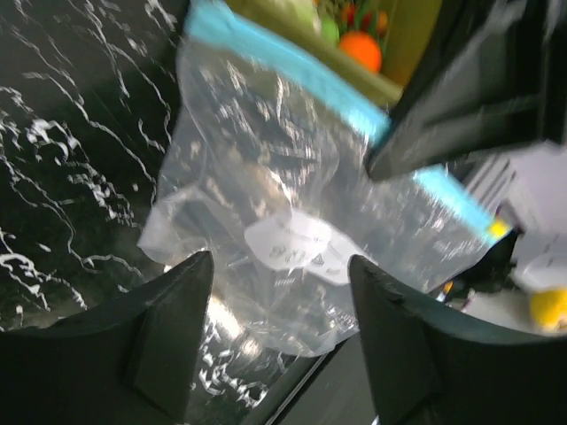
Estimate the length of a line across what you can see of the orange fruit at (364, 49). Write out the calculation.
Actual size ≈ 5.7 cm
Endpoints: (344, 35), (381, 61)
Size in the image = √((381 − 344)² + (61 − 35)²) = 45 px
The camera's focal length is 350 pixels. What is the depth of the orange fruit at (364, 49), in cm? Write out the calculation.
Depth = focal length × actual size / size in the image = 350 × 5.7 / 45 = 44.3 cm
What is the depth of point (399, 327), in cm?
9.2
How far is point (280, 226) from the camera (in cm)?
20.1
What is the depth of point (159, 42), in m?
0.398
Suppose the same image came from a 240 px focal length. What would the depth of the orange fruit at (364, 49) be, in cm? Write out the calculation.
Depth = focal length × actual size / size in the image = 240 × 5.7 / 45 = 30.4 cm
